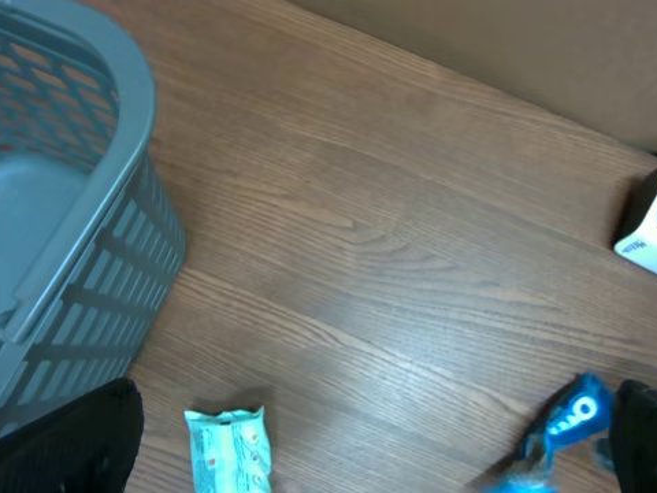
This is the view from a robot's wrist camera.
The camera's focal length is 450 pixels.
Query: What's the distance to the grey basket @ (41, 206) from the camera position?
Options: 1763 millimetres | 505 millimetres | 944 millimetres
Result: 505 millimetres
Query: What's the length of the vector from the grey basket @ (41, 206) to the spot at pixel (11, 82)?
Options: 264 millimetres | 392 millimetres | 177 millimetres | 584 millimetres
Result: 177 millimetres
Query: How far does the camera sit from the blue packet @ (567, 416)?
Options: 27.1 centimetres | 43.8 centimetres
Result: 43.8 centimetres
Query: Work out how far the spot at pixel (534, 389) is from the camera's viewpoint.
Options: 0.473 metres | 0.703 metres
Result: 0.473 metres
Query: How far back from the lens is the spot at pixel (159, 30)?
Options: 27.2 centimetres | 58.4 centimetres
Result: 58.4 centimetres
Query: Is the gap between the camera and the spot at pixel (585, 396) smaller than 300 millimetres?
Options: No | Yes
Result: No
